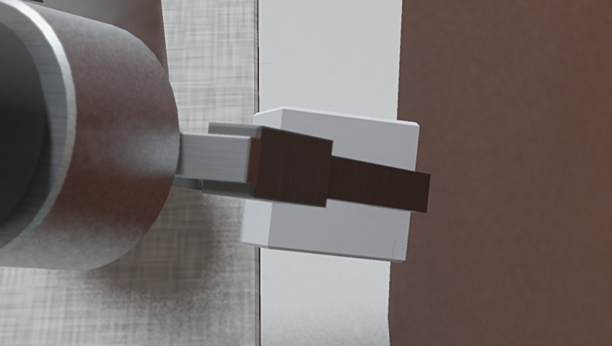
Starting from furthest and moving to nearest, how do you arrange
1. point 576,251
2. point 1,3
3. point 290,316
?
point 290,316
point 576,251
point 1,3

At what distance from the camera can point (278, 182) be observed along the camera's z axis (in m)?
0.408

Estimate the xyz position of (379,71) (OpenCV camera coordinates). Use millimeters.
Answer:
(90, -124, 1806)

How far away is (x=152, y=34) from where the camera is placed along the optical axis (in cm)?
68.3

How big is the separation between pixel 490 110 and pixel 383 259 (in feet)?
0.718

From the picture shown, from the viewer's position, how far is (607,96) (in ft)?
1.481

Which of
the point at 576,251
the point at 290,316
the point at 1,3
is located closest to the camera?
the point at 1,3

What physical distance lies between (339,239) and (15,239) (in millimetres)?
159

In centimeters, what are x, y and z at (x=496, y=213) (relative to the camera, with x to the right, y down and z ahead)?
(9.0, 1.9, 70.3)

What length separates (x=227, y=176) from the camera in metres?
0.395

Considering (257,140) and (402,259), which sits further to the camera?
(402,259)

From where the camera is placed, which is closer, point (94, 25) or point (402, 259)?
point (94, 25)

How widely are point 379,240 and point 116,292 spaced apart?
20.9cm

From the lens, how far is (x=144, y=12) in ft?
2.193

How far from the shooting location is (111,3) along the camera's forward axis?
2.126 feet

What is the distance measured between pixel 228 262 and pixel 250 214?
16.3 cm

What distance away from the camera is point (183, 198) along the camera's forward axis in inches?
28.56

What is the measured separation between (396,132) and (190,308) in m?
0.199

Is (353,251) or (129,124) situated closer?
(129,124)

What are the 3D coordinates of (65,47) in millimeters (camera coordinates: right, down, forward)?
(-61, -32, 374)

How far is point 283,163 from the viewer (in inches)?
16.10

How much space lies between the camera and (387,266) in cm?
159.0

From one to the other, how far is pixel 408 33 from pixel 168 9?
1.266 ft
